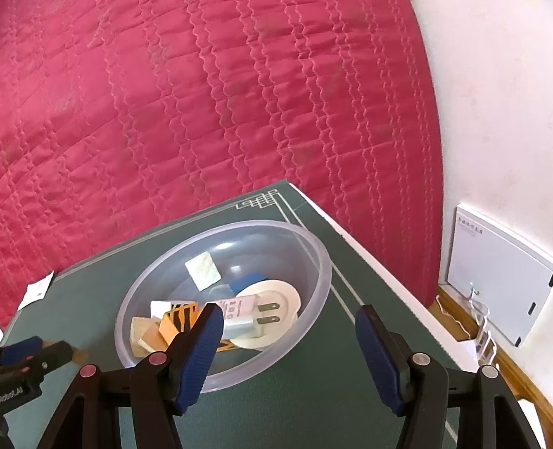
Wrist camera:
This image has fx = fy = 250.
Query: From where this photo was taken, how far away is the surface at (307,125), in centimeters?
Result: 52.0 cm
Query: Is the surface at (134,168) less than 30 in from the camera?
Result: yes
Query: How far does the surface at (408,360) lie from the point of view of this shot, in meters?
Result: 0.069 m
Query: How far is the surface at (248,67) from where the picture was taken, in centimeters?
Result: 44.6 cm
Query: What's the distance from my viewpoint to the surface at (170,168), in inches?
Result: 19.3 in
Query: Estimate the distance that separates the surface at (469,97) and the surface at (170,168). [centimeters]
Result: 74.5 cm
